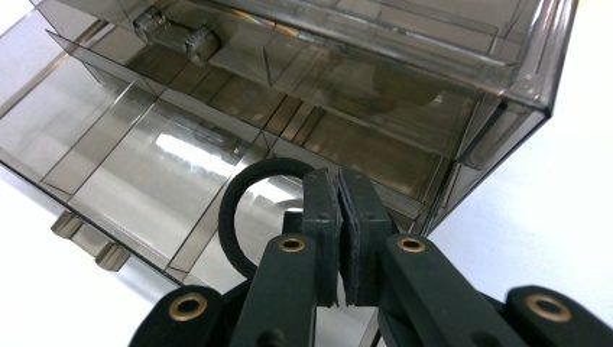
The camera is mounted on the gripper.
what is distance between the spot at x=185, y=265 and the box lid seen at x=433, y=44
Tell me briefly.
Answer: Estimated: 148 millimetres.
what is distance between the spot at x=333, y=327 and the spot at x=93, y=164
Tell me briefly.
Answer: Estimated: 171 millimetres.
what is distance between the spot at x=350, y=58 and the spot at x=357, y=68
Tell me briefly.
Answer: Estimated: 4 millimetres.
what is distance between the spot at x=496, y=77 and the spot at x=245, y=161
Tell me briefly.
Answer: Estimated: 142 millimetres.
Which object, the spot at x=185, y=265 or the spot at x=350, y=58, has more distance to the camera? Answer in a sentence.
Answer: It would be the spot at x=185, y=265.
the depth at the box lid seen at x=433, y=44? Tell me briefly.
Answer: Around 82 millimetres.
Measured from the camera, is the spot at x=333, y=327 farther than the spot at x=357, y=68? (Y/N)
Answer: Y
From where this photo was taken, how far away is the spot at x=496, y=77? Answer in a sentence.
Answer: The spot at x=496, y=77 sits about 76 millimetres away.
